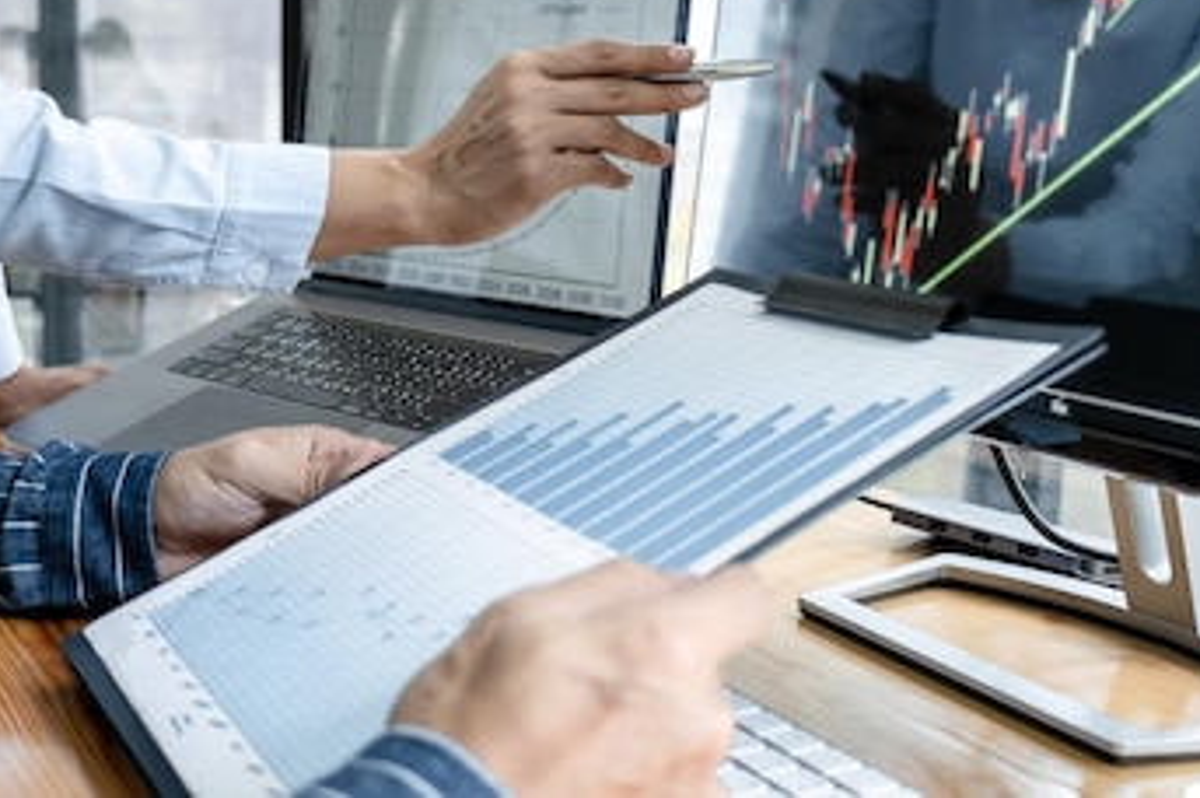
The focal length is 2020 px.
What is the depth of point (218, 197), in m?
0.954
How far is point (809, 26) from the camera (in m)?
0.880
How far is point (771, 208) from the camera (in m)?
0.893
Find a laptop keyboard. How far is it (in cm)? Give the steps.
Position in the image: (362, 369)
Opposite edges: (176, 362), (547, 365)
Apparent span = √((547 - 176)² + (365 - 362)²) = 371 px
Physical span ≈ 19.8 cm
Distance = focal length · physical span / apparent span = 2020 · 19.8 / 371 = 107.8 cm
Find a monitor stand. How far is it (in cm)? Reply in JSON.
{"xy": [1149, 610], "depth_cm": 81.8}
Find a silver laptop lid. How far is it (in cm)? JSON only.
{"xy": [435, 61], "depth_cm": 118.3}
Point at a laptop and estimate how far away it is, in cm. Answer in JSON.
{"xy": [421, 299], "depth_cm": 118.9}
